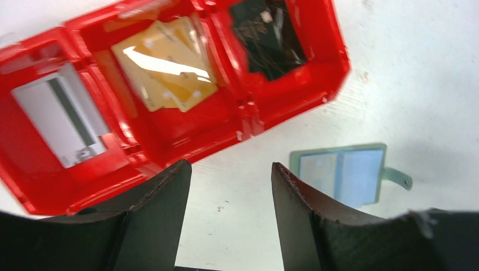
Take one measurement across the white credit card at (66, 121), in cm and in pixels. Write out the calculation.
Physical size ≈ 10.4 cm
Edges: (41, 78), (88, 158)
Size in pixels = sqrt((88 - 41)^2 + (158 - 78)^2) = 93 px
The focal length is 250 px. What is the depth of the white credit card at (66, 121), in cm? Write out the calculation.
Depth = focal length * physical size / size in pixels = 250 * 10.4 / 93 = 28.0 cm
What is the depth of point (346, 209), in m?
0.077
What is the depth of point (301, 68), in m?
0.327
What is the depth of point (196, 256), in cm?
37.8
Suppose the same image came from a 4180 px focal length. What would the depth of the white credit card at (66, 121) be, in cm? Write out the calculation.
Depth = focal length * physical size / size in pixels = 4180 * 10.4 / 93 = 467.4 cm
